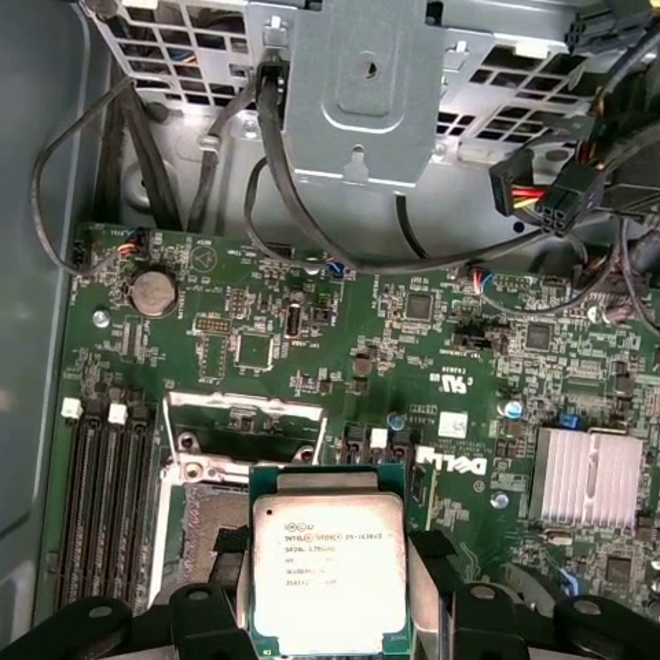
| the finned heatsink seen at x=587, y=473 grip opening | 47 mm |
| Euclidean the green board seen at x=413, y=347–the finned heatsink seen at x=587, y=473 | 98 mm |
